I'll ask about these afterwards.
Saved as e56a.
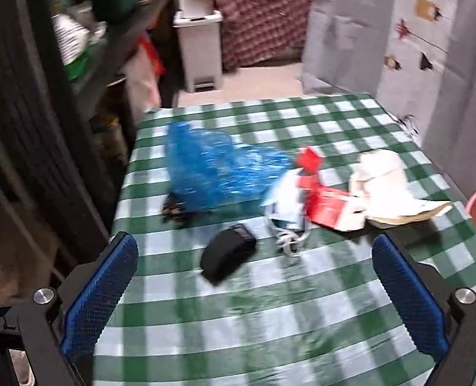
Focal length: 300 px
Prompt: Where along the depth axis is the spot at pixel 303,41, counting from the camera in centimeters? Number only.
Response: 129.0

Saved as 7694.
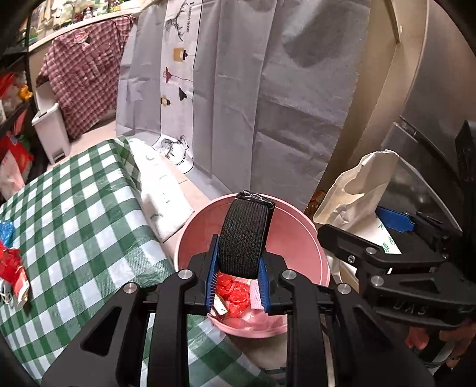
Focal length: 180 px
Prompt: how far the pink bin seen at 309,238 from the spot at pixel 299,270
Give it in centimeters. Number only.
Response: 7.4

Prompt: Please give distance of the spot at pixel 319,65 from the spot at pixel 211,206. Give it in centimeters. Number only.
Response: 29.5

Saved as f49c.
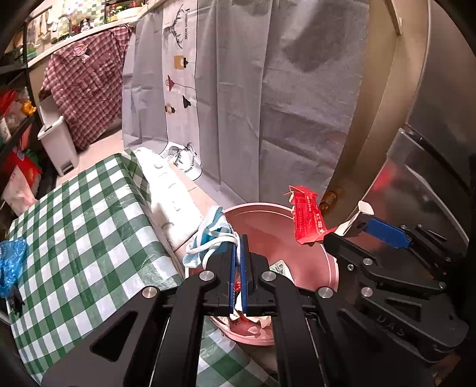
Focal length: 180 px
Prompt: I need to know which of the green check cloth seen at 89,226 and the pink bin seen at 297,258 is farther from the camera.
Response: pink bin

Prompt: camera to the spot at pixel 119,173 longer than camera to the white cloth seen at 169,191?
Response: no

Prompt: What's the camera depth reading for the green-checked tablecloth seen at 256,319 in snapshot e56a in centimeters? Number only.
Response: 26.4

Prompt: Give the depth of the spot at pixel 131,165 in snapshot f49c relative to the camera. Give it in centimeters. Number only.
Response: 41.3

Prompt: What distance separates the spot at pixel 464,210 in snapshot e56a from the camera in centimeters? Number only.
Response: 31.6

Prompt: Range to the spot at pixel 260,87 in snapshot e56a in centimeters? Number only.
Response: 123.4

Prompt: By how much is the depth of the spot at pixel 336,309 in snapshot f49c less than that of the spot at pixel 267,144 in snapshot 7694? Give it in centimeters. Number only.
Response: 30.6

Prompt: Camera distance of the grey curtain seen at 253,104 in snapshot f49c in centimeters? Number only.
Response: 33.8

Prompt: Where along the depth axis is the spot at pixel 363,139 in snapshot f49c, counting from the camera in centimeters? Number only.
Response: 64.0

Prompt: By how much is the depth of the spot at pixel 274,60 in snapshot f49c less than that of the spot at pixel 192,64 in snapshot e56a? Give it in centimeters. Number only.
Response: 89.7

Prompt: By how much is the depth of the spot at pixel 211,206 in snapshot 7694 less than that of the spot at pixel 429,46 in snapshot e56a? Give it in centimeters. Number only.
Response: 34.1

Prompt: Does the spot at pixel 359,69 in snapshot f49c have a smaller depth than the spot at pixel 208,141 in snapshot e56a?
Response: yes

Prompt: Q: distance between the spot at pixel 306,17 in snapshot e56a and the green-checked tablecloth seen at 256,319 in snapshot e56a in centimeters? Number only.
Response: 136.2

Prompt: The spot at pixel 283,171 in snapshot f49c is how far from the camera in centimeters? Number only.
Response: 36.5

